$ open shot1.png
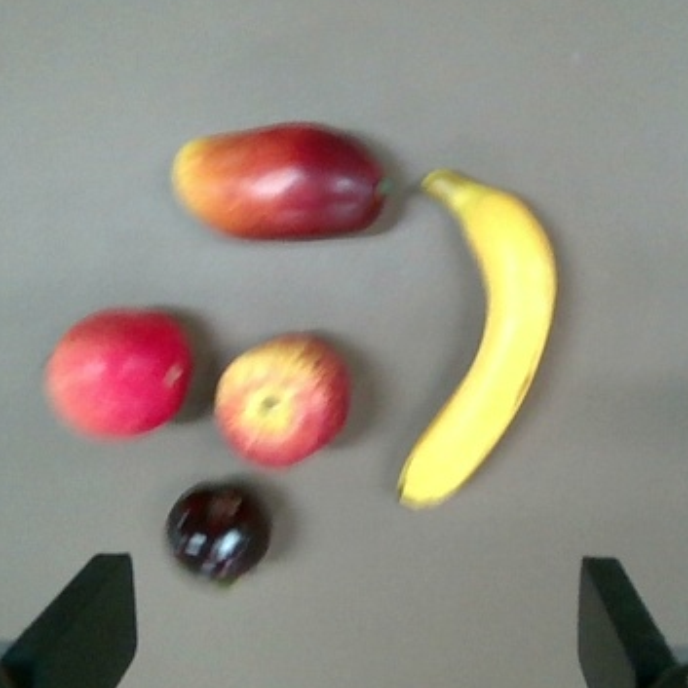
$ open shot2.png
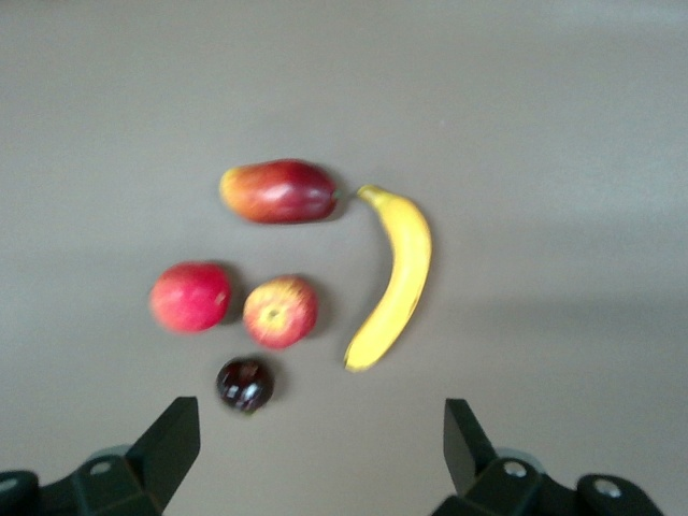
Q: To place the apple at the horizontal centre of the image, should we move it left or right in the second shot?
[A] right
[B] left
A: A
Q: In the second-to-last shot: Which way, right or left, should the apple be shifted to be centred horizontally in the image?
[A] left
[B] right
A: B
